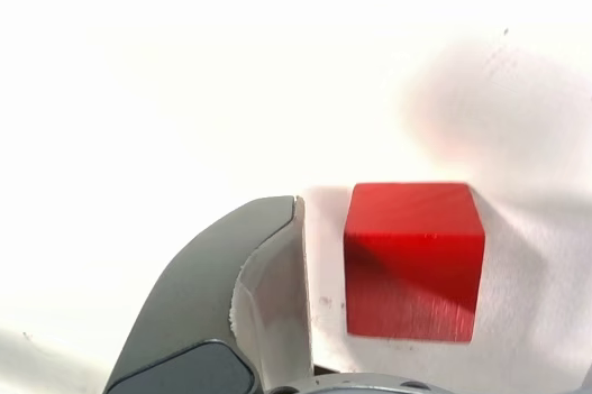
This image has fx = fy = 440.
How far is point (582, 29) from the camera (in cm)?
12.6
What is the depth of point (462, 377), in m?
0.199
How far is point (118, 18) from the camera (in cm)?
15.1
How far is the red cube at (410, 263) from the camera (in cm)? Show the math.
Real span ≈ 3.6 cm
Edges: (344, 263), (482, 263)
Span in pixels = 482 − 344 = 138 px
Distance from the camera = focal length × real span ÷ span in pixels = 440 × 3.6 ÷ 138 = 11.5 cm
